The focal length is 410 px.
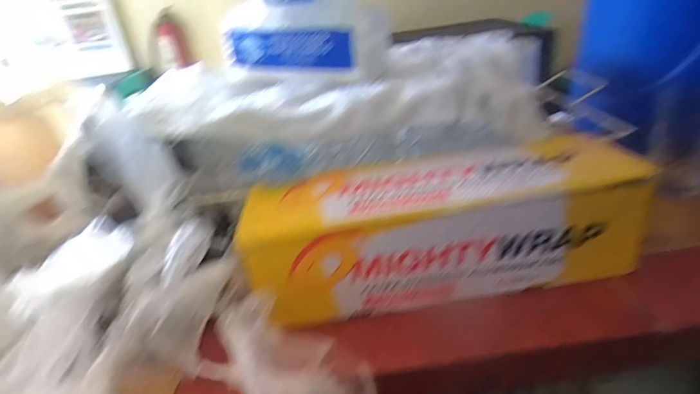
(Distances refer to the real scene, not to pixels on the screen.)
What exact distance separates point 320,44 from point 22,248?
1.251 ft

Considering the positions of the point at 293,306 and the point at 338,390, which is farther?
the point at 293,306

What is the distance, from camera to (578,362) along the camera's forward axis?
357mm

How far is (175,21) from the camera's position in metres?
2.397

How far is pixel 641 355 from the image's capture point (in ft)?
1.177

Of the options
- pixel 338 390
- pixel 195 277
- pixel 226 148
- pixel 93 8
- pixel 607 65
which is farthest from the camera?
pixel 93 8

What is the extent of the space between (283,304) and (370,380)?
99mm

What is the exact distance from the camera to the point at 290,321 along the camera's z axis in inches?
14.82

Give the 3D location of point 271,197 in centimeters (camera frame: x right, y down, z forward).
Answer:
(-7.4, 0.0, 39.2)

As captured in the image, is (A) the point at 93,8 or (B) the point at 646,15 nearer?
(B) the point at 646,15

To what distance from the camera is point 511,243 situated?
1.228 ft

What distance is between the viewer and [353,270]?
36.7cm

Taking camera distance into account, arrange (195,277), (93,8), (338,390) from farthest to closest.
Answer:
(93,8)
(195,277)
(338,390)

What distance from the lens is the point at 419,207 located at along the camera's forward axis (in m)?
0.349

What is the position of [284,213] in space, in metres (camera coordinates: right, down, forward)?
(-0.059, 0.015, 0.368)

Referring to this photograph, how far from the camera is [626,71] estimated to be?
2.283 ft

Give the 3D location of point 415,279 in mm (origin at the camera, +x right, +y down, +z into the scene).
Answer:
(60, 76, 380)

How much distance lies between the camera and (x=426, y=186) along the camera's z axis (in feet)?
1.223

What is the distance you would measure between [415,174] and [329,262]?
119 mm

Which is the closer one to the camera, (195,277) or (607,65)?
(195,277)

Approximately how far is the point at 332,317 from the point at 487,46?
0.428 meters

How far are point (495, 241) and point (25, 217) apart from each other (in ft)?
1.625

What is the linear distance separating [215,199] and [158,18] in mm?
2433
